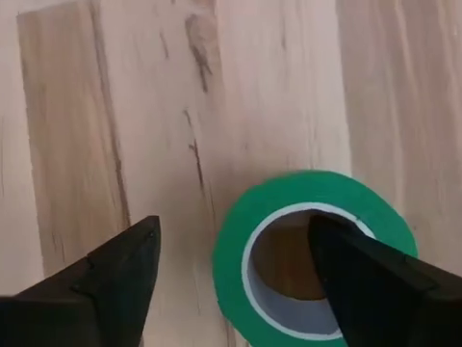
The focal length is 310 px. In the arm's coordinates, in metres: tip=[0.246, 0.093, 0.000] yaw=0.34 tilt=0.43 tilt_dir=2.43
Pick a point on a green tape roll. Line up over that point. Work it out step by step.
Green tape roll: at (271, 317)
Where the gripper would land: (238, 227)
Gap right in the image ≈ 0.012 m
Gap up in the image ≈ -0.026 m
Image right, in the arm's axes = (cos(yaw), sin(yaw)) = (cos(0.34), sin(0.34)) = (0.943, 0.333)
Image up, in the arm's axes = (-sin(yaw), cos(yaw)) = (-0.333, 0.943)
Move = gap right × image right + gap up × image up = 0.012 × (0.943, 0.333) + (-0.026) × (-0.333, 0.943) = (0.020, -0.021) m
Target = tip + move = (0.246, 0.093) + (0.020, -0.021) = (0.266, 0.072) m
Distance to move = √(0.020² + (-0.021)²) = 0.029 m
Lined up already (within 0.02 m)? 0.029 ≥ 0.02, so no
